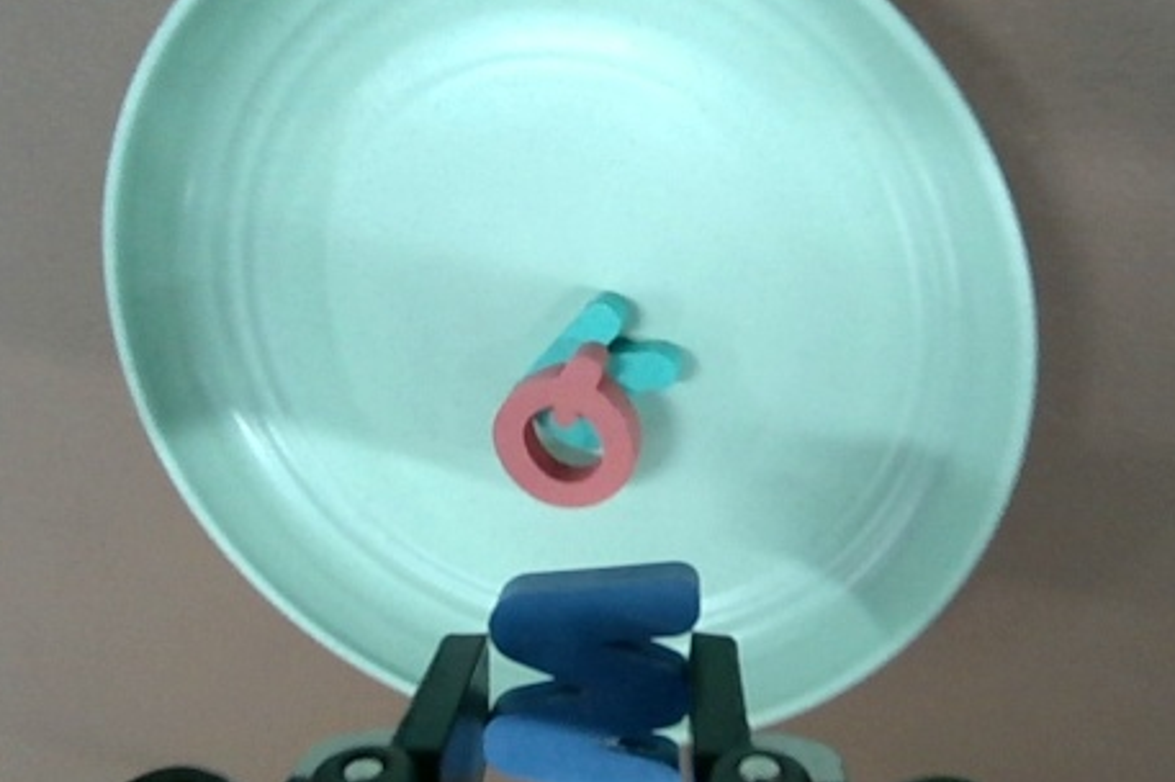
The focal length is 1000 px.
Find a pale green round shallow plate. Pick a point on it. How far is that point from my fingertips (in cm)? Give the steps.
Where the fingertips would meet: pixel (585, 722), depth ≈ 16.4 cm
Pale green round shallow plate: pixel (500, 78), depth ≈ 20.8 cm
Forward = object depth − fingertip depth = 20.8 − 16.4 = 4.4 cm
Right of the fingertips ≈ -2.1 cm
Down from the fingertips ≈ -11.8 cm
Distance = √(forward² + right² + down²) = √(4.4² + (-2.1)² + (-11.8)²) = 12.8 cm
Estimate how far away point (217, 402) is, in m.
0.242
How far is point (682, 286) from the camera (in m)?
0.217
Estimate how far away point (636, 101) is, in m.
0.204
